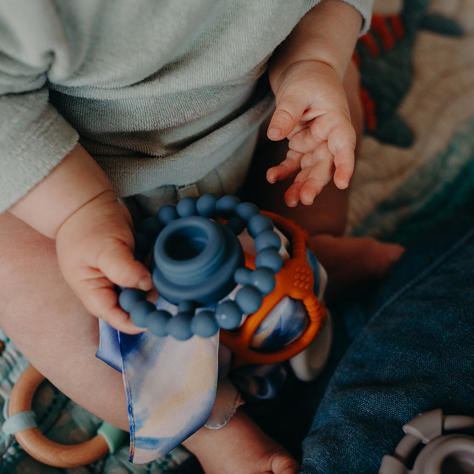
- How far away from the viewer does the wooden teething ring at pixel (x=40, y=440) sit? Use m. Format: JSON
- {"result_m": 0.418}
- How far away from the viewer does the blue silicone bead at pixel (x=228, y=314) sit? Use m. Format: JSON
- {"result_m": 0.318}
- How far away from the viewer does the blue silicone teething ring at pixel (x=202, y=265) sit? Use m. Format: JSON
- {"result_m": 0.323}
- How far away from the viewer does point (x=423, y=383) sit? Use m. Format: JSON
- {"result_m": 0.374}
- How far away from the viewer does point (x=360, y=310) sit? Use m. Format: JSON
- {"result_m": 0.517}
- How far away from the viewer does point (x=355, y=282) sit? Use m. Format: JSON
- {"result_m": 0.533}
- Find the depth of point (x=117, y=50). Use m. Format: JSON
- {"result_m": 0.356}
